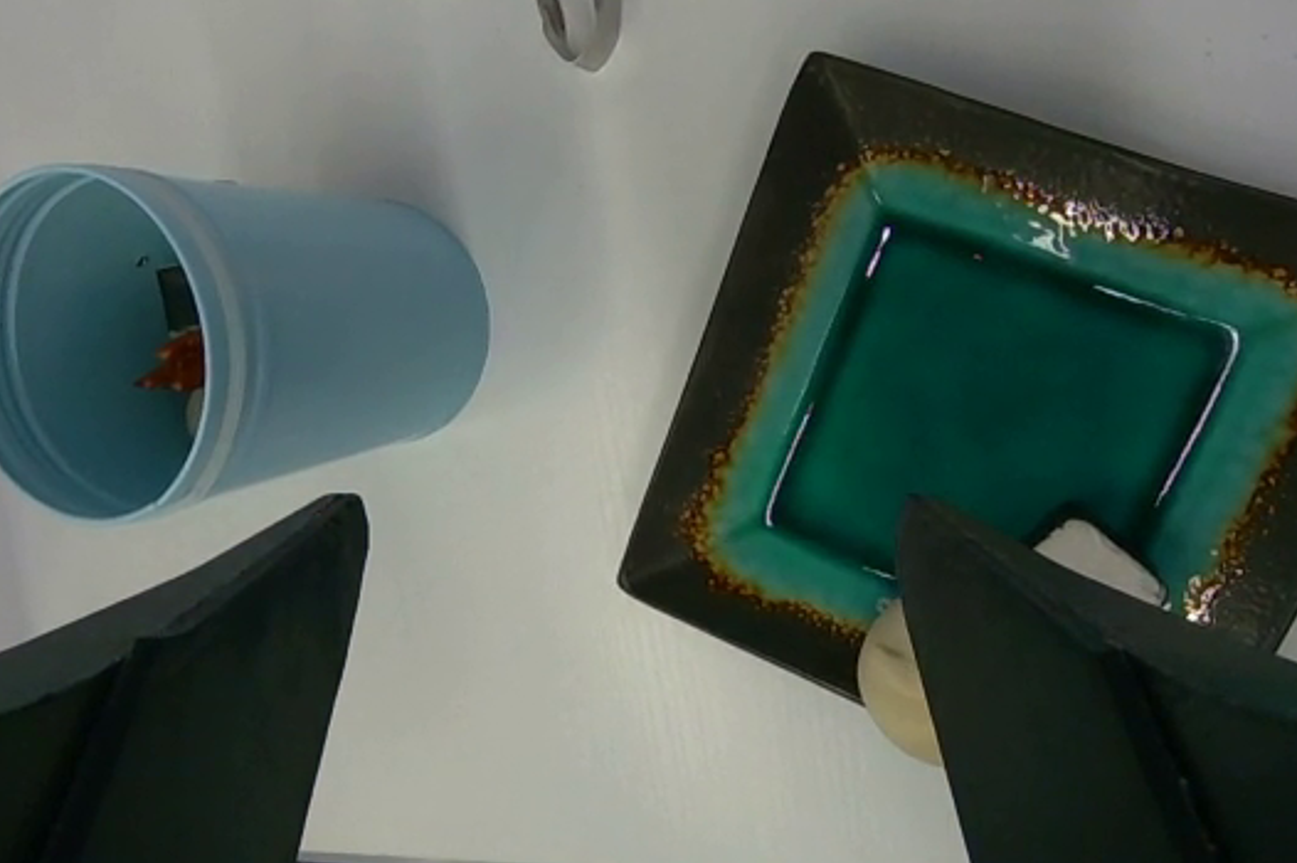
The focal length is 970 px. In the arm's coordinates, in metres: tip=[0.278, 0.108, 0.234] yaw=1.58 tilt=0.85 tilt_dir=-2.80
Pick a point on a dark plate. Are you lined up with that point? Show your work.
Dark plate: at (999, 314)
Spot straight below the gripper: (844, 402)
Error right in the image ≈ 0.051 m
Error up in the image ≈ 0.031 m
Image right, in the arm's axes = (cos(yaw), sin(yaw)) = (cos(1.58), sin(1.58)) = (-0.009, 1.000)
Image up, in the arm's axes = (-sin(yaw), cos(yaw)) = (-1.000, -0.009)
Move = error right · image right + error up · image up = 0.051 · (-0.009, 1.000) + 0.031 · (-1.000, -0.009) = (-0.031, 0.051) m
Goal = tip + move = (0.278, 0.108) + (-0.031, 0.051) = (0.247, 0.159) m
Length of the move = √((-0.031)² + 0.051²) = 0.060 m
Lined up (within 0.02 m)? 0.060 ≥ 0.02, so no
